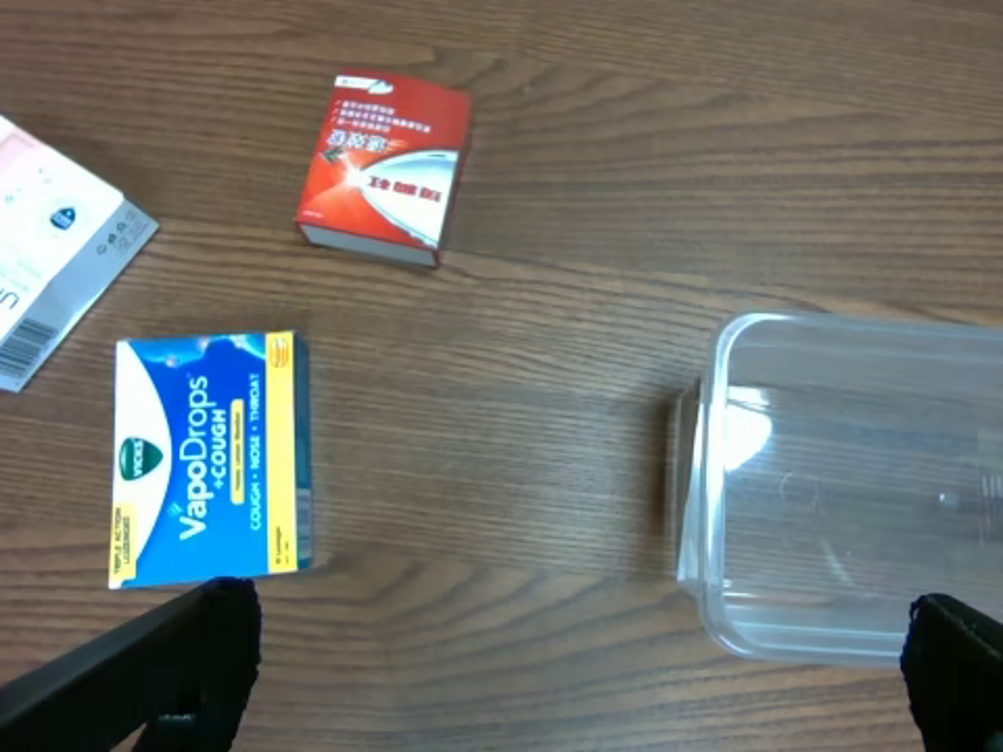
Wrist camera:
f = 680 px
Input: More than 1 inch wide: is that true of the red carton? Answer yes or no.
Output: Yes
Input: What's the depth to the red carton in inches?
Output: 13.2 inches
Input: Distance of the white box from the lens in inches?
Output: 12.2 inches
